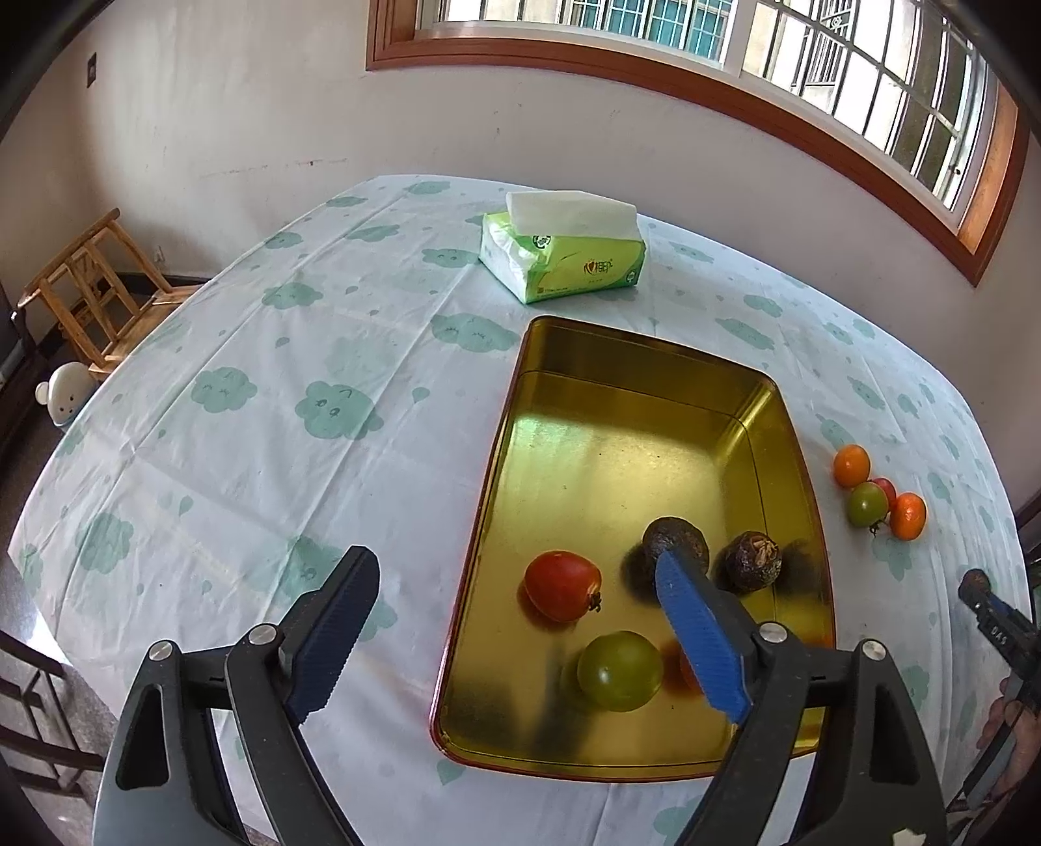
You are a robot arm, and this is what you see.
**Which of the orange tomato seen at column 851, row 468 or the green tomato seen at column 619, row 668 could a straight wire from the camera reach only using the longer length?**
the orange tomato

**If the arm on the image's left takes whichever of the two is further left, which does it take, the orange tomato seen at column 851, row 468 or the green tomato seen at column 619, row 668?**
the green tomato

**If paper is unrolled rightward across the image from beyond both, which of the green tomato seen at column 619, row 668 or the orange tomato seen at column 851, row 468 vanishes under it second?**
the orange tomato

